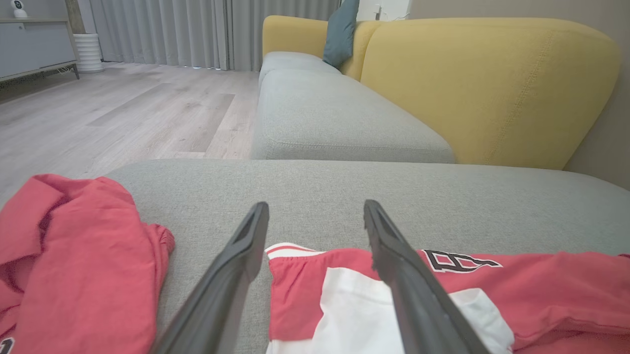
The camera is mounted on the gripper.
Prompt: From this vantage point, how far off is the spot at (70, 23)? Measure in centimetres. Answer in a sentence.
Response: From where the picture was taken, the spot at (70, 23) is about 225 centimeters away.

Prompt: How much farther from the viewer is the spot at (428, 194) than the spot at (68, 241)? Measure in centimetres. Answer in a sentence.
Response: Compared with the spot at (68, 241), the spot at (428, 194) is farther from the lens by 17 centimeters.

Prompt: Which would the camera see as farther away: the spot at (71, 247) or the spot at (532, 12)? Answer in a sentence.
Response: Of the pair the spot at (71, 247) and the spot at (532, 12), the one farther out is the spot at (532, 12).

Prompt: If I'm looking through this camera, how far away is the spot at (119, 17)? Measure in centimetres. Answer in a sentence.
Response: From the viewpoint of this photo, the spot at (119, 17) is 293 centimeters away.

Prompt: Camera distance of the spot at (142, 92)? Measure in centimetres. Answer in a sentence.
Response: The spot at (142, 92) lies at roughly 202 centimeters from the camera.

